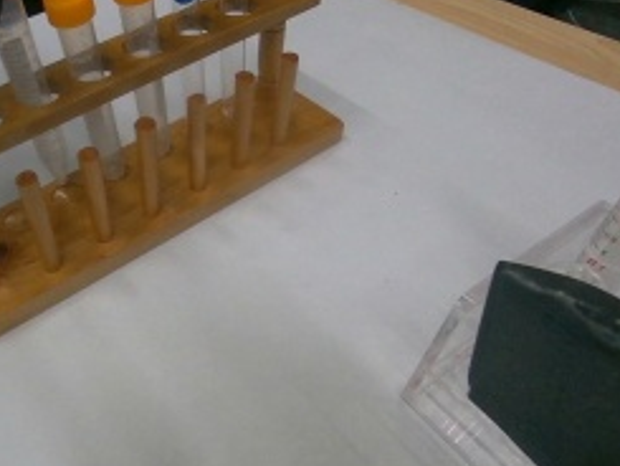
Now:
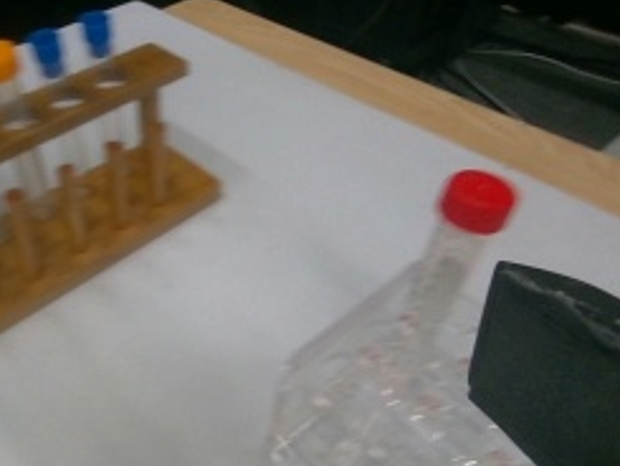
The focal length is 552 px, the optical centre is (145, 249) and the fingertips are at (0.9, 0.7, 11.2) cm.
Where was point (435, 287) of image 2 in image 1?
out of view
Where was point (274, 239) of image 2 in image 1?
[401, 184]
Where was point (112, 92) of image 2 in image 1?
[240, 21]
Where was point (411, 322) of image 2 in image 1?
[596, 267]
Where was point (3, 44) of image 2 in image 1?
out of view
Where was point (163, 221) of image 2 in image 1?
[282, 162]
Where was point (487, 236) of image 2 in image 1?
out of view
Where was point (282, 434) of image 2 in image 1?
[432, 377]
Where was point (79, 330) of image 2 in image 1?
[199, 269]
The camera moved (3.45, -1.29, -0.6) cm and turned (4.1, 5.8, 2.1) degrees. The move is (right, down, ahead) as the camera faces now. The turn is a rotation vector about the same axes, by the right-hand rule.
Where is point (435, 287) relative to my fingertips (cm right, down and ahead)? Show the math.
Match in image 1: out of view, so can't triangulate
Depth by eye ≈ 19.7 cm
Right of the camera = (x − centre x) × depth ÷ focal length = (435 − 145) × 19.7 ÷ 552 = 10.3 cm
Down from the camera = (y − centre y) × depth ÷ focal length = (287 − 249) × 19.7 ÷ 552 = 1.4 cm
Offset = (right, down, depth) − fingertips = (10.3, 1.4, 19.7) − (0.9, 0.7, 11.2) = (9.4, 0.7, 8.5) cm
Would closing now pinch that exact spot? no
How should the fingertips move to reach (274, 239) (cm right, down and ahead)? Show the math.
Match in image 1: (401, 184)
Lens distortion: small
Without the rotation = (401, 184) rotated by (-4.1, -5.8, -2.1) degrees = (333, 218)
Parallax in x = 333 − 274 = 59 px
Pixels from centre = 333 − 145 = 188 px
Depth = (focal length × move right − pixels from centre × move ahead) ÷ parallax = (552 × 3.45 − 188 × (-0.6)) ÷ 59 = (1904.4 − (-112.8)) ÷ 59 = 2017.2 ÷ 59 = 34.2 cm
Right of the camera = (x − centre x) × depth ÷ focal length = (274 − 145) × 34.2 ÷ 552 = 8.0 cm
Down from the camera = (y − centre y) × depth ÷ focal length = (239 − 249) × 34.2 ÷ 552 = -0.6 cm
Offset = (right, down, depth) − fingertips = (8.0, -0.6, 34.2) − (0.9, 0.7, 11.2) = (7.1, -1.3, 23.0) cm
Would closing now pinch that exact spot? no
